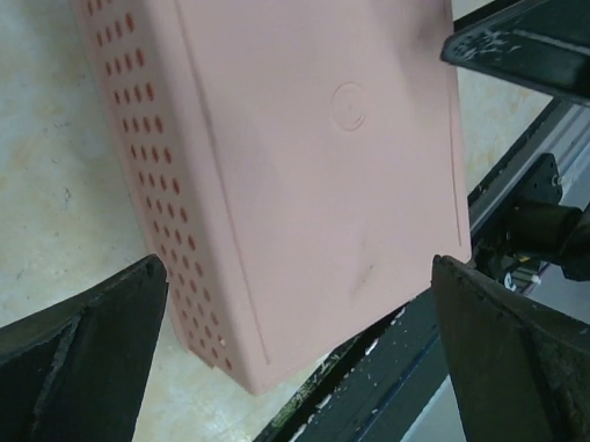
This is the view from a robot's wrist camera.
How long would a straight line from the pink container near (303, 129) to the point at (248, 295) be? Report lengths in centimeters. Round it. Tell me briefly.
Close to 9 cm.
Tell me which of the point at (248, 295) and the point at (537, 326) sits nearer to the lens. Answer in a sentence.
The closer one is the point at (537, 326).
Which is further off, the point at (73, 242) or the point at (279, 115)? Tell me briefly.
the point at (73, 242)
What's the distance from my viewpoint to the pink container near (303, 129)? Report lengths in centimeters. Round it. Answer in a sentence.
The depth is 22 cm.
